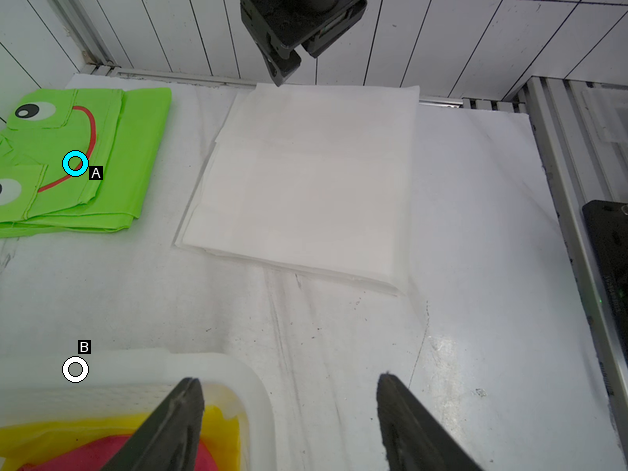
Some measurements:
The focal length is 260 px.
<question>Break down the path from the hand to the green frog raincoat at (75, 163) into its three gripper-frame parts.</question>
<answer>Left by 250 millimeters, up by 15 millimeters and forward by 267 millimeters</answer>
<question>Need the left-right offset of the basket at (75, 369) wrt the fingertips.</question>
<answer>Left by 121 millimeters</answer>
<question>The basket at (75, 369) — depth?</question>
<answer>157 millimeters</answer>
